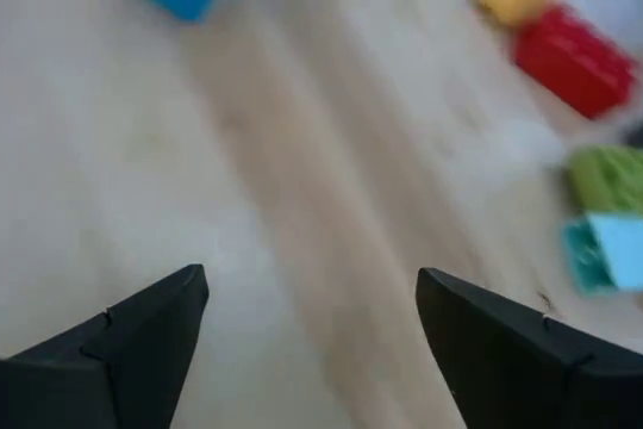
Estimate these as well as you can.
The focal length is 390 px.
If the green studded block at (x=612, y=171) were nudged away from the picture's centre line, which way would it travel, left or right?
Right
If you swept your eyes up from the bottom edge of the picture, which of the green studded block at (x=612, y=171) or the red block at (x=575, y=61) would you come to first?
The green studded block
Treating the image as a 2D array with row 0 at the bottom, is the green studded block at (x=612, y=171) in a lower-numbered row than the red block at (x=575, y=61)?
Yes
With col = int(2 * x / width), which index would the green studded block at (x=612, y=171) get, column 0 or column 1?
Column 1
